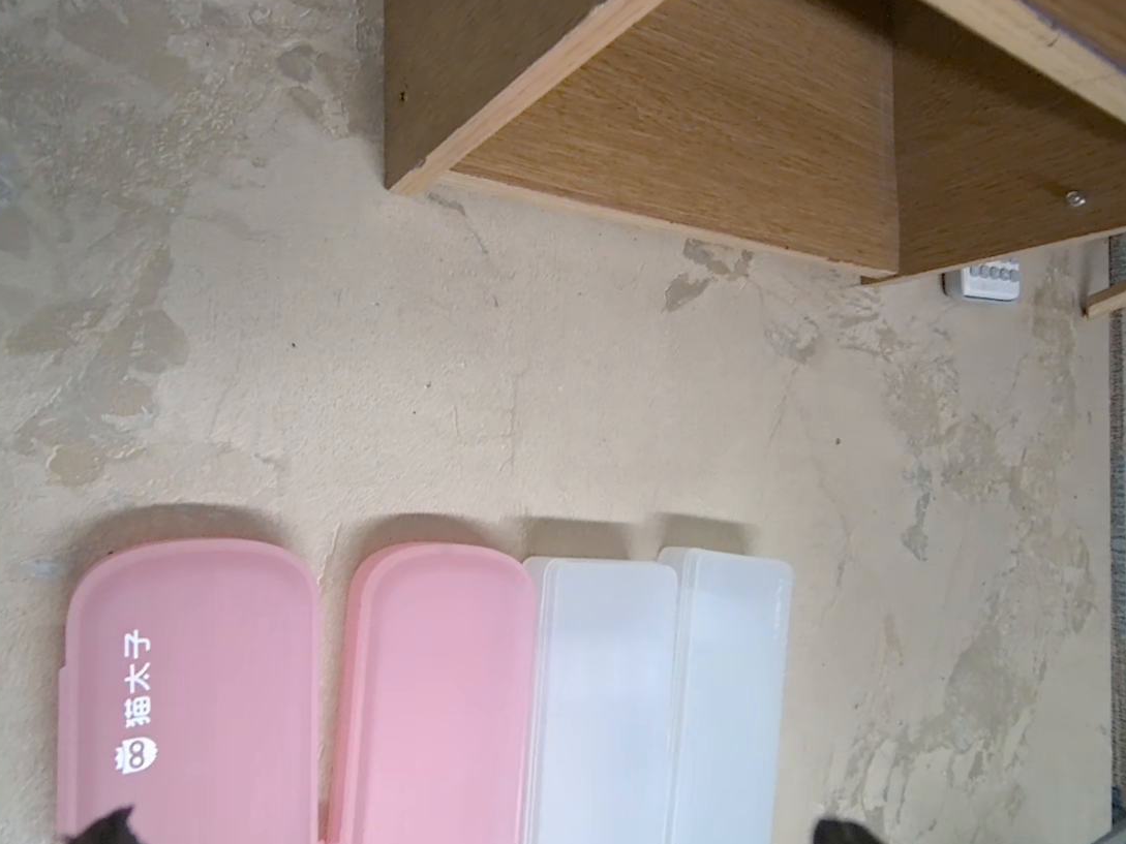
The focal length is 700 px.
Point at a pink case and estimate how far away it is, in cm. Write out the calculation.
Position in the image: (187, 679)
Endpoints: (58, 820), (314, 819)
Span in pixels = sqrt((314 - 58)^2 + (820 - 819)^2) = 256 px
Actual span ≈ 7.3 cm
Distance from the camera = focal length * actual span / span in pixels = 700 * 7.3 / 256 = 20.0 cm
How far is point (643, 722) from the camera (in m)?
0.31
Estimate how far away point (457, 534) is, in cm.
27.9
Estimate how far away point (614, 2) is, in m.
0.16
